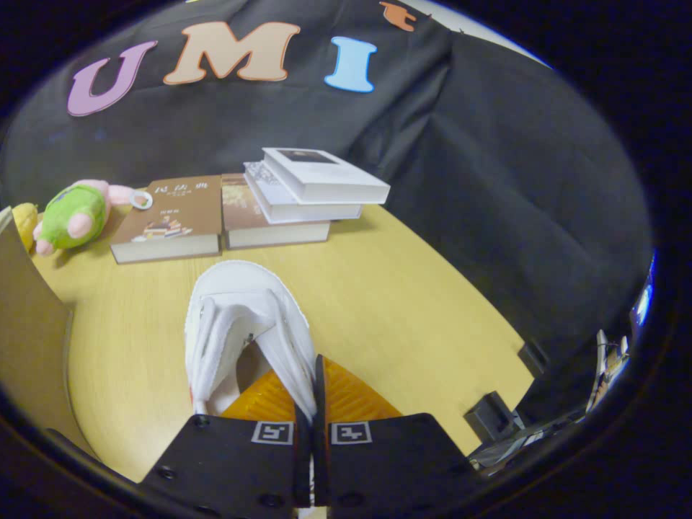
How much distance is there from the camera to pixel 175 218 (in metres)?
0.285

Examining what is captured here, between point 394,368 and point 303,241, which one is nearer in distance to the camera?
point 394,368

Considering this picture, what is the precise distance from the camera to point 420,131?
0.756 m

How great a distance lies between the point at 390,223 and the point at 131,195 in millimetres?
537

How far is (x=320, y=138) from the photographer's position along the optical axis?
64.0cm

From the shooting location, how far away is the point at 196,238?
0.890ft

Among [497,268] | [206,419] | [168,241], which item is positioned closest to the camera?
[206,419]

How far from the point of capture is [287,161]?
39.4cm

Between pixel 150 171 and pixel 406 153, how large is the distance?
2.842 feet

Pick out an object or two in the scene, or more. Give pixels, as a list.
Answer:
- plush toy [74, 216]
- box [16, 324]

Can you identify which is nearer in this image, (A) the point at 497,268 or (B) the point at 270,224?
(B) the point at 270,224

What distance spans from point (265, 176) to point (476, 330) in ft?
1.584

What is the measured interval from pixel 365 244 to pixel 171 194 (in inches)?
15.25

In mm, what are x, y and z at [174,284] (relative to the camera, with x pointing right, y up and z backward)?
(-211, -34, -237)

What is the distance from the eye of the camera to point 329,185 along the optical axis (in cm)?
33.2

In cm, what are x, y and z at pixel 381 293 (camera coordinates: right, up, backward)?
(5.3, -5.5, -33.8)

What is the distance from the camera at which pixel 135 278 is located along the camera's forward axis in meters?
0.217

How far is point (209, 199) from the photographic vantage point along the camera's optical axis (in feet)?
1.154
